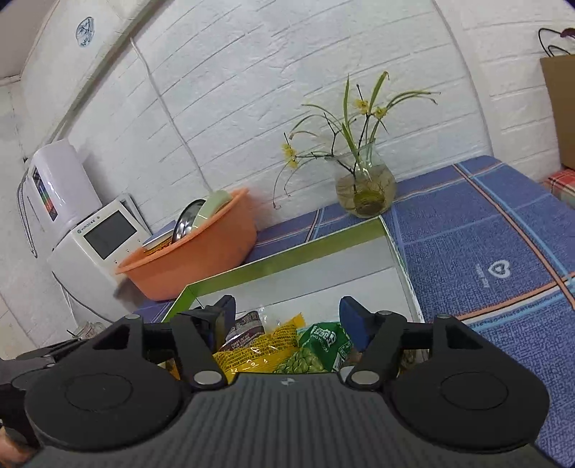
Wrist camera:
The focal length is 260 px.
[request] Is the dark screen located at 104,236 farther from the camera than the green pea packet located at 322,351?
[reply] Yep.
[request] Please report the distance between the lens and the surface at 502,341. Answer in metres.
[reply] The camera is 0.143 metres from the surface at 502,341.
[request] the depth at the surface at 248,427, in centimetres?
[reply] 4.1 centimetres or so.
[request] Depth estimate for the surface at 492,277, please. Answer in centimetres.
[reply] Roughly 19.9 centimetres.
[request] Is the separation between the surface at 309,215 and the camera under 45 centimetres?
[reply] Nope.
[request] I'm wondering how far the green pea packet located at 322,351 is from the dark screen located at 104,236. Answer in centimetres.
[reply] approx 72.1 centimetres
